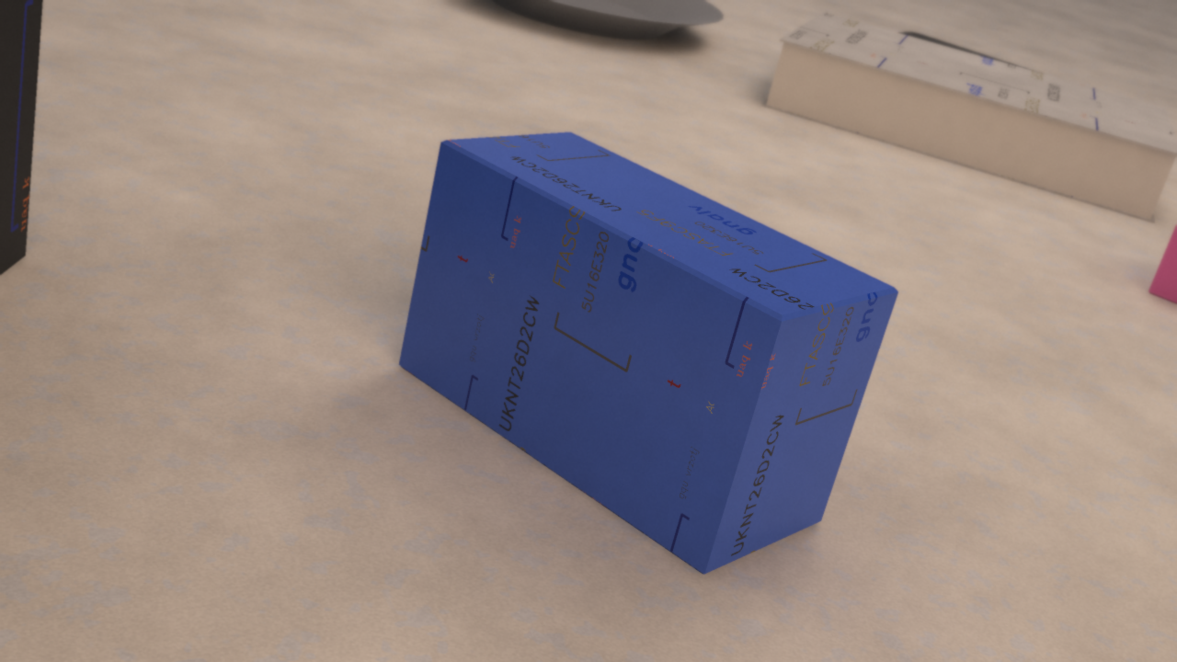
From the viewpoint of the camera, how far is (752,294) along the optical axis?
0.813 ft

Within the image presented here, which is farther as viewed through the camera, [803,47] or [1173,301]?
[803,47]

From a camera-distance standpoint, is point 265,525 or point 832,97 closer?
point 265,525

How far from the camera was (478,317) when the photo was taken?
294 millimetres

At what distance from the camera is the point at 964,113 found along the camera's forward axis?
2.052ft

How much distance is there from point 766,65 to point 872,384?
1.351ft

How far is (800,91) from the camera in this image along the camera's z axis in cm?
64.6

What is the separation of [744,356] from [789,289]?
1.7cm

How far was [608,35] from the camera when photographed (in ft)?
2.357

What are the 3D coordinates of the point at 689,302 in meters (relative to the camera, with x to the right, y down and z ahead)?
(0.019, -0.005, 0.254)

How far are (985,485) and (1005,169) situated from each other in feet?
1.095

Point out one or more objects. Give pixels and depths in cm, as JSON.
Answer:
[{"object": "book", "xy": [977, 113], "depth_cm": 62.4}]

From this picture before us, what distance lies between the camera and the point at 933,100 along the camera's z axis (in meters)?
0.628

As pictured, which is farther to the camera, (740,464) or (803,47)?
(803,47)

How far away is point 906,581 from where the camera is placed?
0.911 feet

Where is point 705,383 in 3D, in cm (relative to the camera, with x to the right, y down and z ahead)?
(2.2, 1.0, 25.5)

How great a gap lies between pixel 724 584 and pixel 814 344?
49 millimetres

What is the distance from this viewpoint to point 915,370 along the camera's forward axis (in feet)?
1.262
